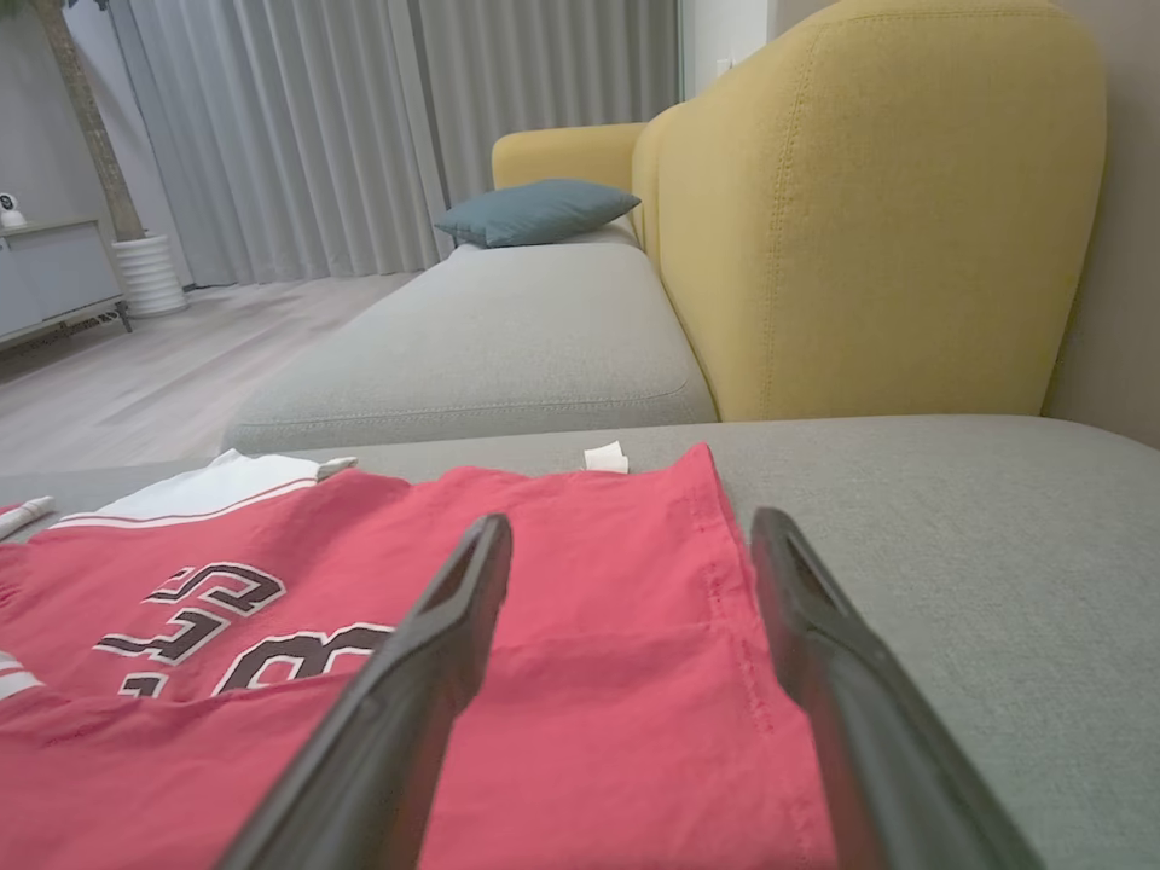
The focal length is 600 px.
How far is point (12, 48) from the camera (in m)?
2.385
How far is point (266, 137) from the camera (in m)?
3.239
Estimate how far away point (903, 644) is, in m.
0.239
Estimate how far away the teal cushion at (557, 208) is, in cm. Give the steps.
Real size ≈ 54.0 cm
Endpoints: (447, 233), (630, 193)
Size in pixels = √((630 − 447)² + (233 − 193)²) = 187 px
Depth = focal length × real size / size in pixels = 600 × 54.0 / 187 = 173.3 cm
